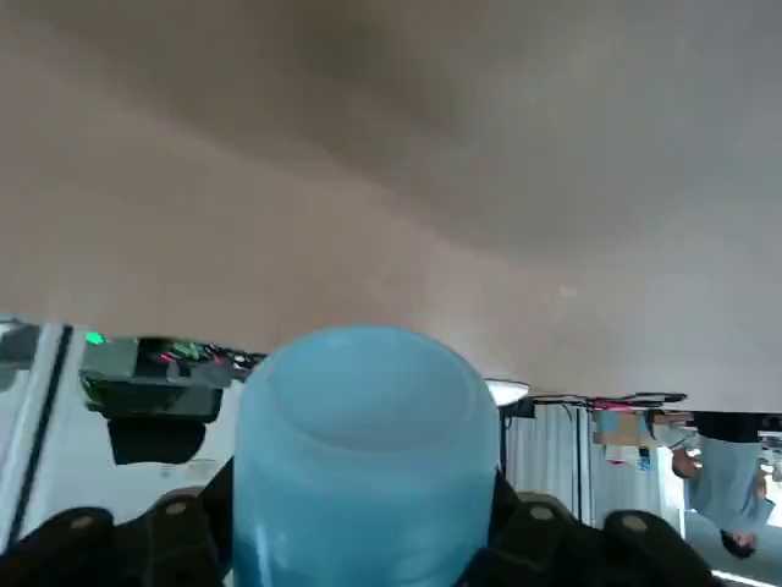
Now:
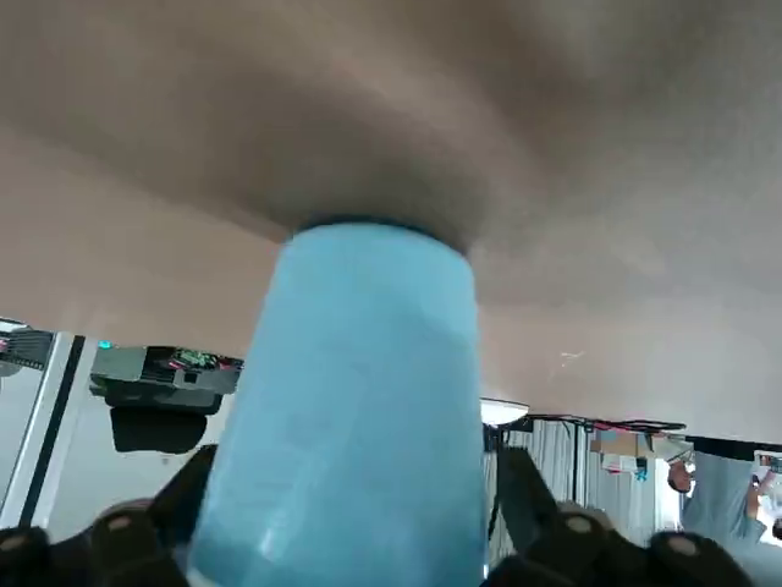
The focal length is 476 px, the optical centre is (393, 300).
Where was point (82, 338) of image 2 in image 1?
[71, 329]
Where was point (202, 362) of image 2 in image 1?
[195, 354]
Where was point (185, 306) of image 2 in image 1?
[169, 268]
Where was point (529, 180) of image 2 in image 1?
out of view
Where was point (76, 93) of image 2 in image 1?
out of view
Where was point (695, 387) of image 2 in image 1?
[694, 337]
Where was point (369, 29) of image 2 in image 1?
out of view
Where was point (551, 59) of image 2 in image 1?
out of view
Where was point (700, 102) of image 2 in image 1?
out of view
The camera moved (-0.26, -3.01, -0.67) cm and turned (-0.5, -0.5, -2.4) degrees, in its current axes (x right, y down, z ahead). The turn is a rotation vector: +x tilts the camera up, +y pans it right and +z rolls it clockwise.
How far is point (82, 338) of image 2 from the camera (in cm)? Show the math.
Same point in image 1: (71, 329)
Lens distortion: small
Corrected for the turn = (71, 329) rotated by (0.5, 0.5, 2.4) degrees = (76, 311)
Disparity in y = 311 - 338 = -27 px
Pixels from centre = 311 - 300 = 11 px
Depth = (focal length · move down - pixels from centre · move ahead) / disparity = (476 · (-3.01) - 11 · (-0.67)) / (-27) = (-1432.76 - (-7.37)) / (-27) = -1425.39 / (-27) = 52.8 cm
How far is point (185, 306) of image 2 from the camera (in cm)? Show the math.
Same point in image 1: (169, 268)
Lens distortion: small
Corrected for the turn = (169, 268) rotated by (0.5, 0.5, 2.4) degrees = (176, 255)
Disparity in y = 255 - 306 = -51 px
Pixels from centre = 255 - 300 = -45 px
Depth = (focal length · move down - pixels from centre · move ahead) / disparity = (476 · (-3.01) - (-45) · (-0.67)) / (-51) = (-1432.76 - 30.15) / (-51) = -1462.91 / (-51) = 28.7 cm
